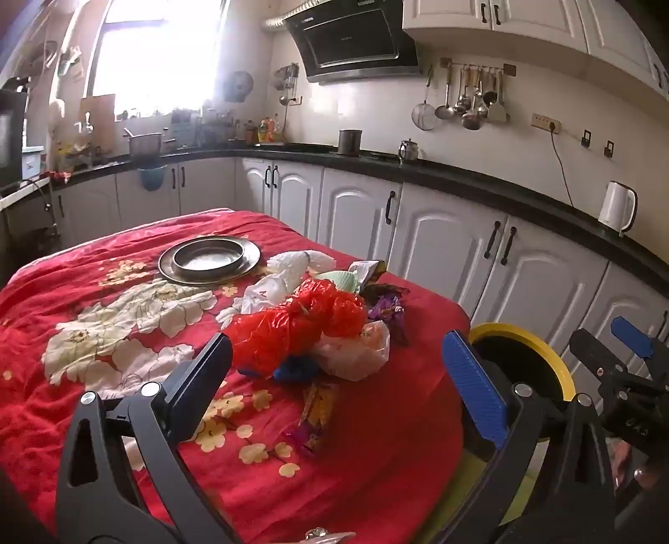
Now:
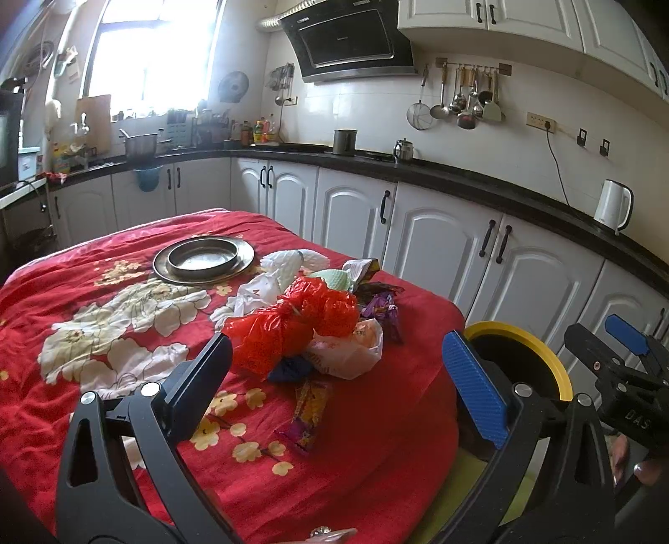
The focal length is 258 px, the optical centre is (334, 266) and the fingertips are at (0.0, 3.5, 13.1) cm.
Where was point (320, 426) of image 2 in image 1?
[327, 428]
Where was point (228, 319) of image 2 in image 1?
[236, 321]
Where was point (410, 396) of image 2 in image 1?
[416, 397]
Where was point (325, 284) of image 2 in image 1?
[333, 284]
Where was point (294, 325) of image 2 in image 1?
[302, 323]
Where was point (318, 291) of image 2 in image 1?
[327, 290]
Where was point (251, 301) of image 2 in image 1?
[257, 303]
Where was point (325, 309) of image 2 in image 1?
[334, 308]
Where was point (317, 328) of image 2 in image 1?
[324, 328]
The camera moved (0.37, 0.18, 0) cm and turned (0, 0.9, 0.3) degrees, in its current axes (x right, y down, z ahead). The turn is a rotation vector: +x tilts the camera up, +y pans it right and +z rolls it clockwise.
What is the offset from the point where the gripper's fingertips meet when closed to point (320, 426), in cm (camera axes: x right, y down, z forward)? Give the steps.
Same point in image 1: (327, 428)
Lens distortion: too large to triangulate
Estimated depth ≈ 19.8 cm
Right of the camera ≈ -1.2 cm
Down from the camera ≈ 14.2 cm
Offset = (right, down, depth) - fingertips = (-1.2, 14.2, 19.8) - (0.0, 3.5, 13.1) = (-1.2, 10.7, 6.7) cm
Between the fingers? no
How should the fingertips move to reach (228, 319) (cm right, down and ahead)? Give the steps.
Same point in image 1: (236, 321)
Lens distortion: small
Without the rotation = (236, 321) rotated by (0, -0.9, -0.3) degrees = (232, 322)
Parallax in x = 232 - 228 = 4 px, too small to triangulate
Estimated depth ≈ 21.2 cm
Right of the camera ≈ -9.3 cm
Down from the camera ≈ 4.7 cm
Offset = (right, down, depth) - fingertips = (-9.3, 4.7, 21.2) - (0.0, 3.5, 13.1) = (-9.3, 1.2, 8.1) cm
Between the fingers? no
